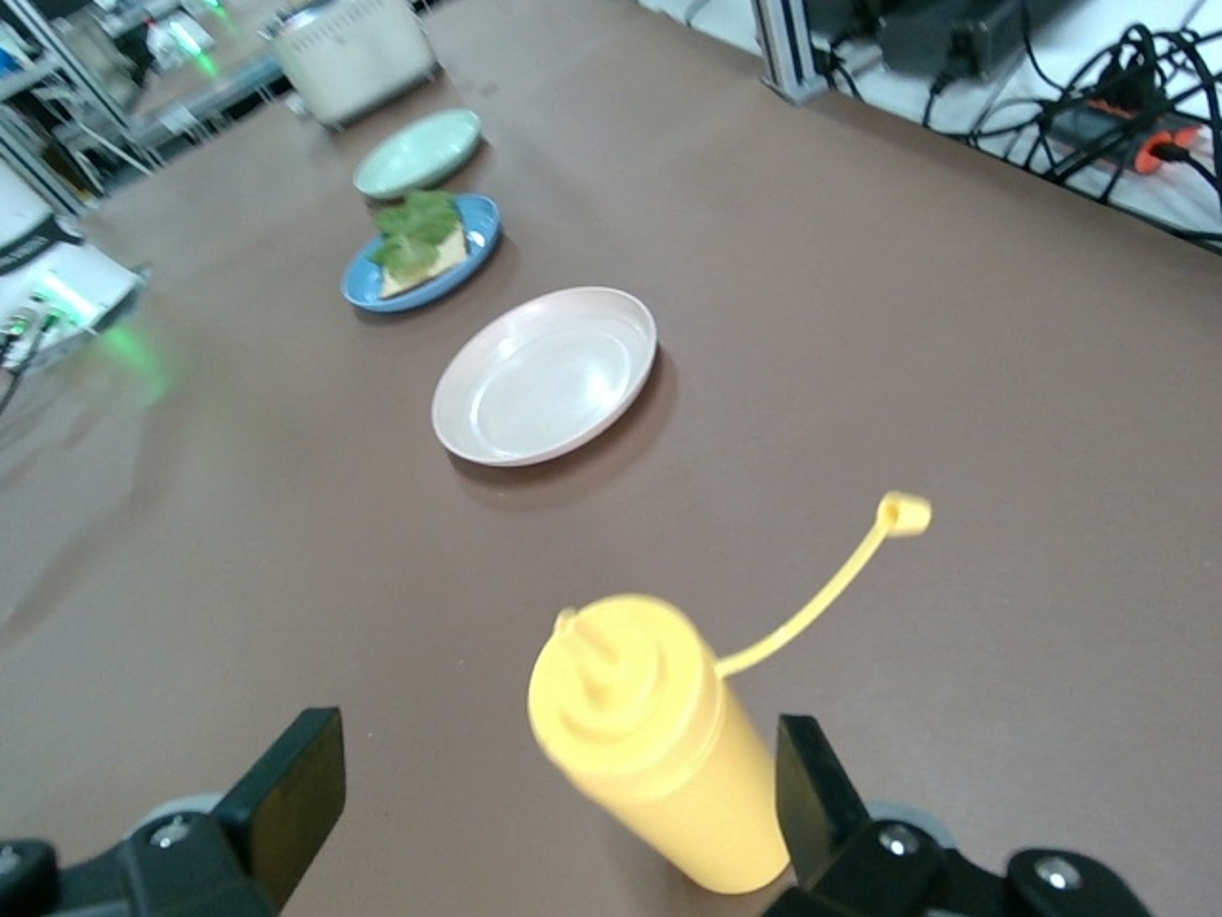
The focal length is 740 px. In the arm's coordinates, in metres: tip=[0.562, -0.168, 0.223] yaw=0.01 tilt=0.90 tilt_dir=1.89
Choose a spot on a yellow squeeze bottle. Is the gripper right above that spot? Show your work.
Yellow squeeze bottle: at (638, 715)
Going straight down, the gripper lands at: (778, 914)
Error right in the picture ≈ -0.001 m
Error up in the picture ≈ 0.023 m
Picture right, in the arm's axes = (cos(yaw), sin(yaw)) = (cos(0.01), sin(0.01)) = (1.000, 0.010)
Picture up, in the arm's axes = (-sin(yaw), cos(yaw)) = (-0.010, 1.000)
Move = error right × picture right + error up × picture up = -0.001 × (1.000, 0.010) + 0.023 × (-0.010, 1.000) = (-0.001, 0.023) m
Goal = tip + move = (0.562, -0.168) + (-0.001, 0.023) = (0.561, -0.145) m
Length of the move = √((-0.001)² + 0.023²) = 0.023 m
Lined up (within 0.02 m)? 0.023 ≥ 0.02, so no
